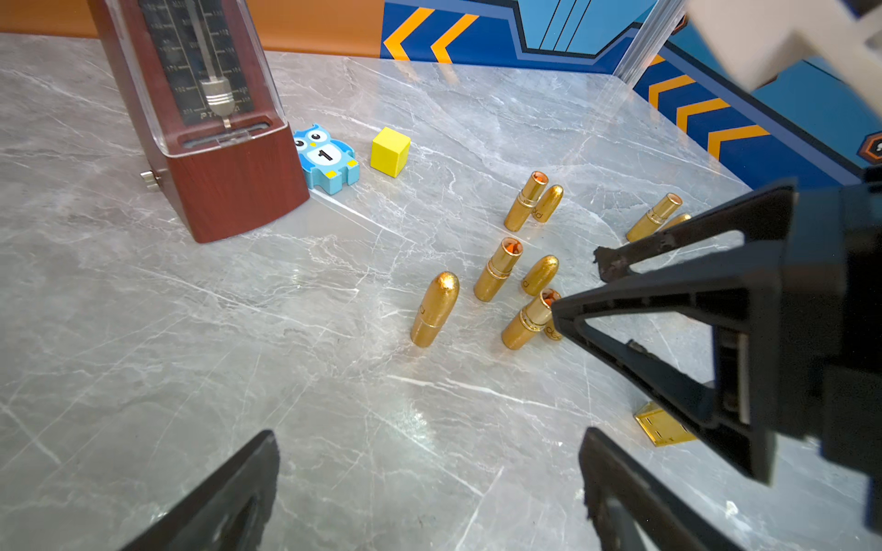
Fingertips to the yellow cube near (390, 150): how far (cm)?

26.1 cm away.

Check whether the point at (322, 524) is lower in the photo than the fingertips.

Yes.

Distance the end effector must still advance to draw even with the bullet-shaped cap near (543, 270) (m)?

Estimated 0.166 m.

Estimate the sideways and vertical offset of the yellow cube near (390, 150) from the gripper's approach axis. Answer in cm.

To center the yellow cube near (390, 150) on the tool axis, the gripper moves 3.9 cm left and 4.9 cm up.

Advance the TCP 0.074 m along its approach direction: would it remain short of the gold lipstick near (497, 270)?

yes

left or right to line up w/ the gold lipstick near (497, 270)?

Right for the gold lipstick near (497, 270).

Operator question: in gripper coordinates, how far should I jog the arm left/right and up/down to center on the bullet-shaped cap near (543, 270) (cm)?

Move the gripper 9.3 cm right and 2.9 cm down.

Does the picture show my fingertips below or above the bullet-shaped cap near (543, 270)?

The fingertips appear below the bullet-shaped cap near (543, 270) in the picture.

